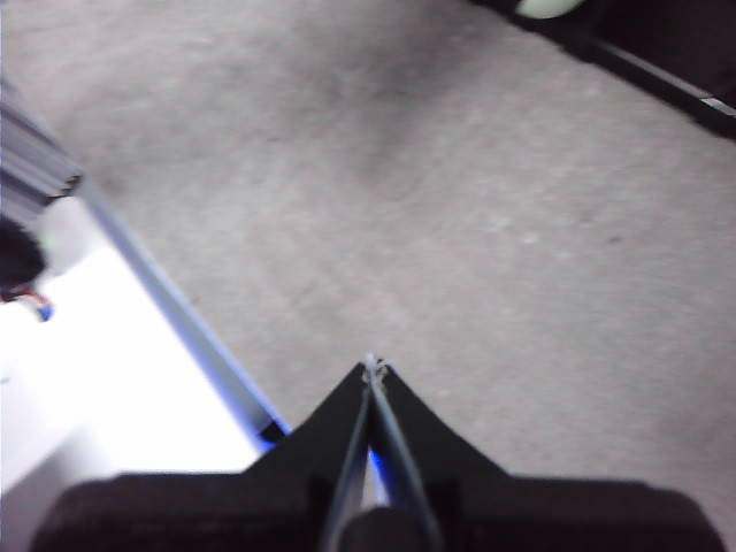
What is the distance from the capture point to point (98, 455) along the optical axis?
0.42m

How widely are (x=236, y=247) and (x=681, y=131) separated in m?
0.35

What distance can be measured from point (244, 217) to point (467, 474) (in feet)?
1.32

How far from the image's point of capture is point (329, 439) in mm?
89

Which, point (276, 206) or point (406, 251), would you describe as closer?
point (406, 251)

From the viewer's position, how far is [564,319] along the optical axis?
35.1 cm

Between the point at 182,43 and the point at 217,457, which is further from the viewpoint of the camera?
the point at 182,43

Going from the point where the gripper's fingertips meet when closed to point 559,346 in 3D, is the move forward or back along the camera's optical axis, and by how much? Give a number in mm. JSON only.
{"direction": "forward", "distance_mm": 212}

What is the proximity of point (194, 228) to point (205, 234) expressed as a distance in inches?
0.52

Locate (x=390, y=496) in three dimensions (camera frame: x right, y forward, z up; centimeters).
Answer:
(0.3, 10.4, -4.4)

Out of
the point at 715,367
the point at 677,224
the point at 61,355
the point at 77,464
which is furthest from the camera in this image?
the point at 61,355

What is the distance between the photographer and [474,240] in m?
0.39

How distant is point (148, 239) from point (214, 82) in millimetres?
170

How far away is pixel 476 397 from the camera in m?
0.35

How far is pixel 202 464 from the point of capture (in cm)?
39.3

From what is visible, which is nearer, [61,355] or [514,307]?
[514,307]

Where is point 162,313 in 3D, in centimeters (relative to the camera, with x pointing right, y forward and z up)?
(-18.3, 44.5, -3.3)

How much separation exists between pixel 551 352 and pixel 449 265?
0.10m

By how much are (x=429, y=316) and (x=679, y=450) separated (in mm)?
173

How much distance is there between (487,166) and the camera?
0.40m

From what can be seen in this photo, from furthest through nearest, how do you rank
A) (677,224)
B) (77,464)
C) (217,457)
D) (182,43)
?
(182,43)
(77,464)
(217,457)
(677,224)

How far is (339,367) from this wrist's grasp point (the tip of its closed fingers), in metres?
0.26

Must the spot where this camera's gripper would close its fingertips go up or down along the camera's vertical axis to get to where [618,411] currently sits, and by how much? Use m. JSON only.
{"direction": "down", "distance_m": 0.059}

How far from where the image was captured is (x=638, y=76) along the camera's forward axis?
38.0cm

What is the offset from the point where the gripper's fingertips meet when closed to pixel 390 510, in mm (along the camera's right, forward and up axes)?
(2, -65, -5)

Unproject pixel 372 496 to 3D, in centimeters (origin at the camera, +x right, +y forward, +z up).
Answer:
(-0.3, 34.1, -14.5)

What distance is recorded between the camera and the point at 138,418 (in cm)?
41.9
